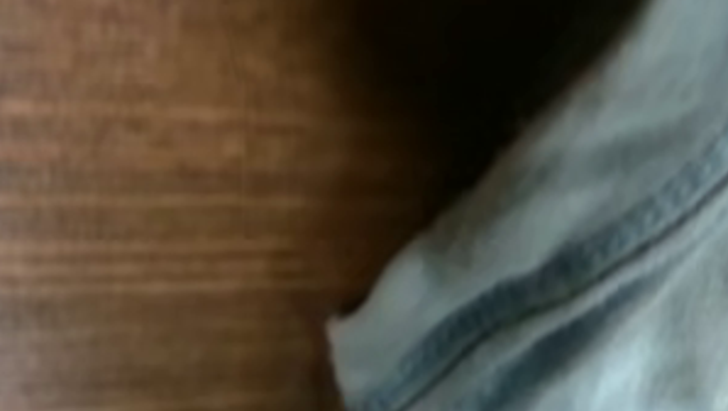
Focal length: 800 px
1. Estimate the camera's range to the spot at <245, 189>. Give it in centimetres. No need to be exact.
7 centimetres
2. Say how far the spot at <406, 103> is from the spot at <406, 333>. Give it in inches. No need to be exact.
1 inch
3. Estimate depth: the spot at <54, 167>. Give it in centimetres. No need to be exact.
7 centimetres
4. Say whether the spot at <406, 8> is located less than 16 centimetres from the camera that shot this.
Yes
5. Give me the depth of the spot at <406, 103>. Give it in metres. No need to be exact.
0.07 metres
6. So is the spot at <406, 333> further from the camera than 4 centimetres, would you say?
Yes
